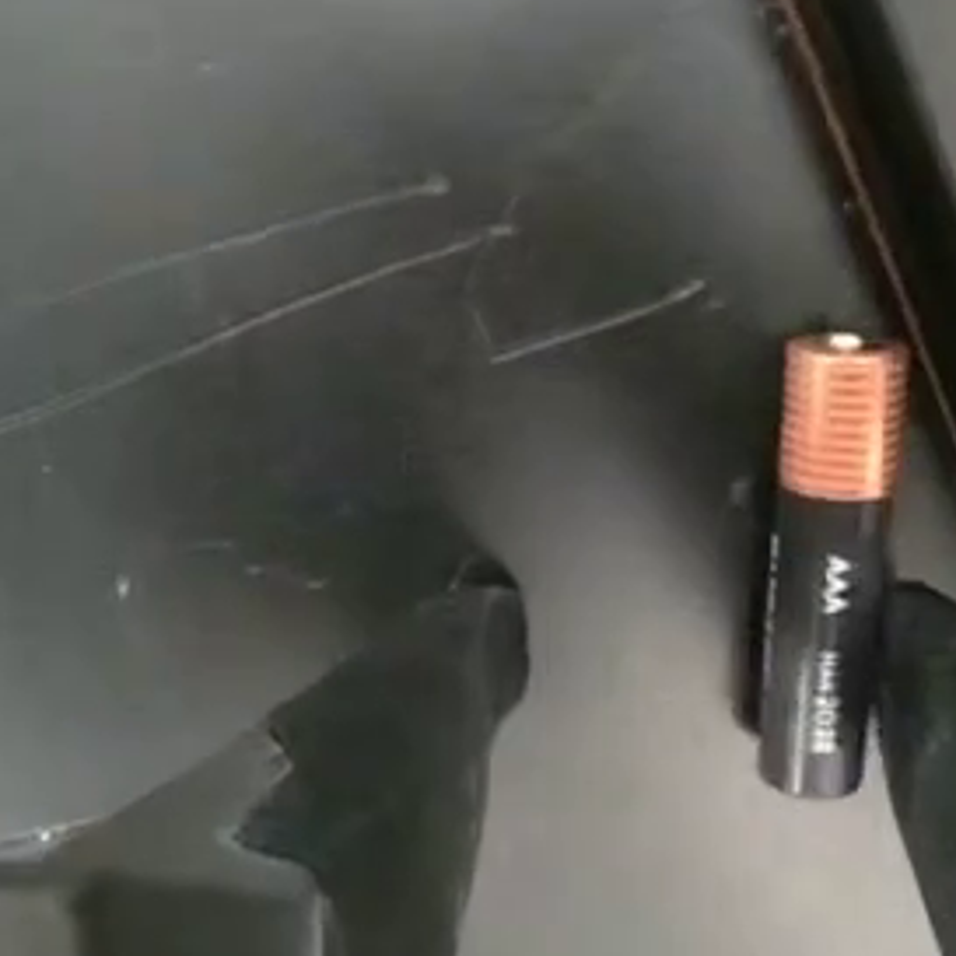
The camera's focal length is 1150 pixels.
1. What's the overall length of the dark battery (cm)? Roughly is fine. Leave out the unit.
4
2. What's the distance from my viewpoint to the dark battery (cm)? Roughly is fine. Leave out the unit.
10
